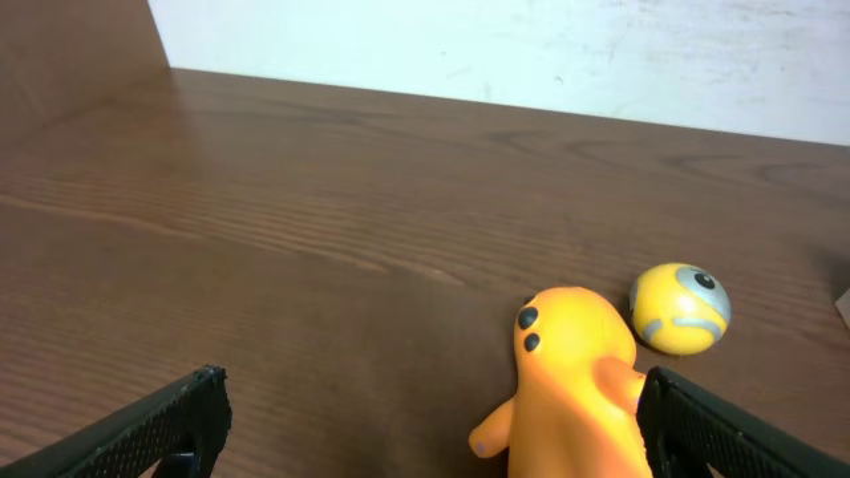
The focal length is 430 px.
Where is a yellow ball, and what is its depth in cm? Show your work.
Position in the image: (680, 303)
Edges: (680, 263), (680, 353)
Size in the image = 353 - 263 = 90 px
Physical size: about 5.6 cm
Depth = focal length * physical size / size in the image = 430 * 5.6 / 90 = 26.8 cm
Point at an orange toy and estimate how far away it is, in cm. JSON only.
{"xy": [565, 424], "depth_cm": 18.8}
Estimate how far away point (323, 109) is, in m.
0.563
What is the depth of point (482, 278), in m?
0.335
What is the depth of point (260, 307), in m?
0.305
